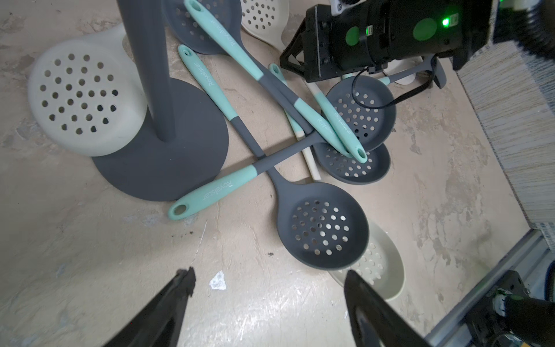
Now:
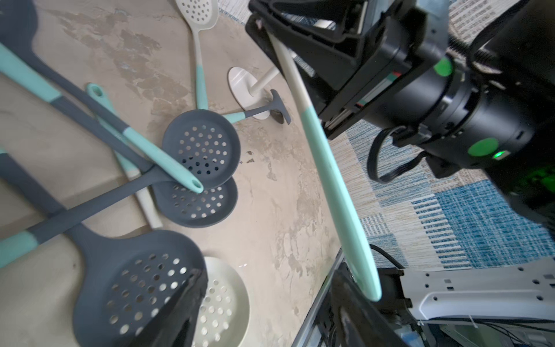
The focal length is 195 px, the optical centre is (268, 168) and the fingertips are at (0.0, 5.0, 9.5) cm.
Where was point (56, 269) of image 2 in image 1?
[263, 194]
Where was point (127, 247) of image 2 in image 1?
[300, 191]
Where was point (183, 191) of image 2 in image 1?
[335, 153]
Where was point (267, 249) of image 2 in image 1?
[408, 225]
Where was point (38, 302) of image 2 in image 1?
[257, 212]
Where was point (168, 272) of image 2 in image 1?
[331, 216]
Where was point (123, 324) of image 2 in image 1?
[304, 243]
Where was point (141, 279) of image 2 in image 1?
[311, 216]
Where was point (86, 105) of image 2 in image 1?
[270, 80]
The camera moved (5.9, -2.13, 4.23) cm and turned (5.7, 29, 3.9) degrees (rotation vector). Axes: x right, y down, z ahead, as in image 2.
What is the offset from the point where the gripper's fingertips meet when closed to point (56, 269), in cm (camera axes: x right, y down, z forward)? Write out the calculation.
Match in image 1: (263, 194)
Lens distortion: small
Corrected for the turn = (263, 194) rotated by (-5.7, -29, -3.9) degrees = (155, 224)
Disparity in x = 155 − 56 = 99 px
Pixels from centre = 155 − 268 = -113 px
Depth = (focal length × move right − pixels from centre × move ahead) ÷ disparity = (195 × 5.9 − (-113) × 4.23) ÷ 99 = (1150.5 − (-477.99)) ÷ 99 = 1628.49 ÷ 99 = 16.4 cm
Right of the camera ≈ -17.9 cm
Down from the camera ≈ 8.1 cm
From the fingertips = (right, down, depth) − fingertips = (-17.9, 8.1, 16.4) − (0.0, 5.0, 9.5) = (-17.9, 3.1, 6.9) cm
Is that point where the fingertips would close? no
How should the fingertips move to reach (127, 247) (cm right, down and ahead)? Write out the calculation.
Match in image 1: (300, 191)
Lens distortion: small
Corrected for the turn = (300, 191) rotated by (-5.7, -29, -3.9) degrees = (200, 214)
Disparity in x = 200 − 127 = 73 px
Pixels from centre = 200 − 268 = -68 px
Depth = (focal length × move right − pixels from centre × move ahead) ÷ disparity = (195 × 5.9 − (-68) × 4.23) ÷ 73 = (1150.5 − (-287.64)) ÷ 73 = 1438.14 ÷ 73 = 19.7 cm
Right of the camera ≈ -14.2 cm
Down from the camera ≈ 7.6 cm
From the fingertips = (right, down, depth) − fingertips = (-14.2, 7.6, 19.7) − (0.0, 5.0, 9.5) = (-14.2, 2.6, 10.2) cm
Is that point where the fingertips would close? no
